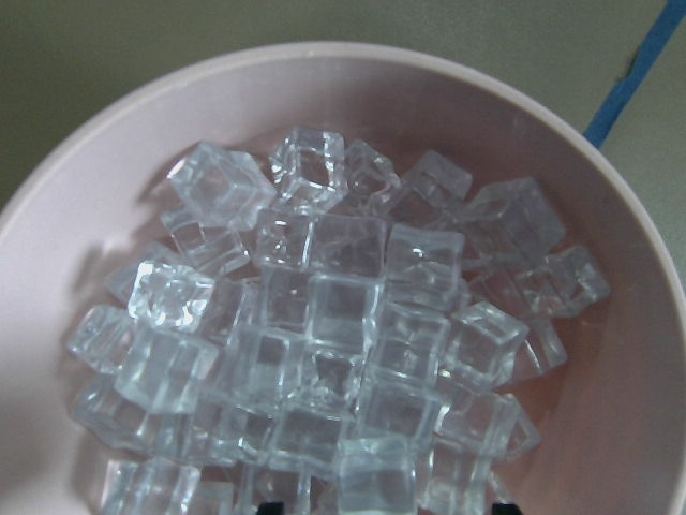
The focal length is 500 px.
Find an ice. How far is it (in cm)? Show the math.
Position in the image: (222, 187)
Endpoints: (191, 152), (256, 221)
Apparent span = sqrt((256 - 191)**2 + (221 - 152)**2) = 95 px
True span ~ 3.0 cm
Depth = focal length * true span / apparent span = 500 * 3.0 / 95 = 15.8 cm
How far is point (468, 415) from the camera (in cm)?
17.4
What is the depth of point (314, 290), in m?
0.165
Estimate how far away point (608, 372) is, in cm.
16.1
